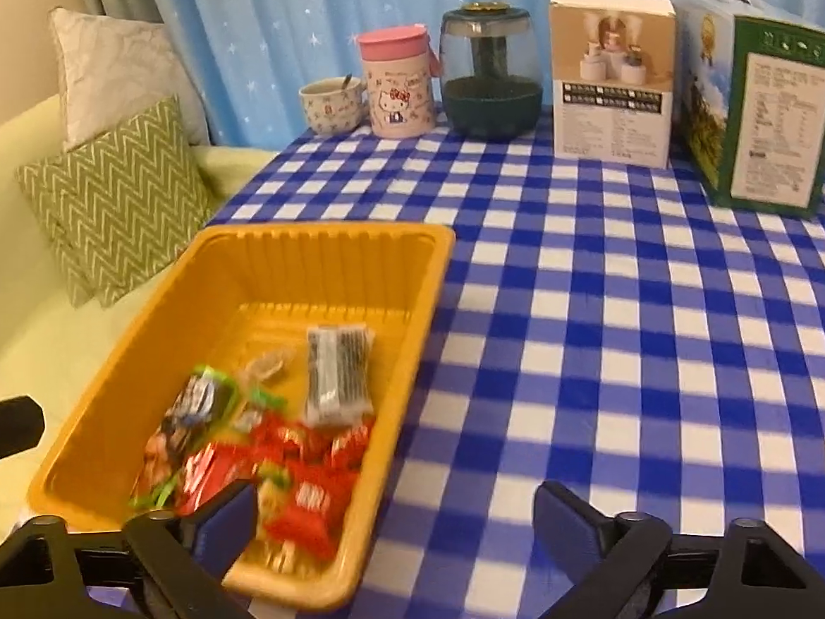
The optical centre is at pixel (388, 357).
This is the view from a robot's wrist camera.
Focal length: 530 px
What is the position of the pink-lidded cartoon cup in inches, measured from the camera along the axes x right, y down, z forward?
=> [0.2, -13.7, 23.8]
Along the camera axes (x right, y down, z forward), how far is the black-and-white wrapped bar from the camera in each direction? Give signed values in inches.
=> [-1.5, 0.3, 13.7]
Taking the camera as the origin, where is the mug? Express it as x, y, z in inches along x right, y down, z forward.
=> [-3.4, -13.9, 25.5]
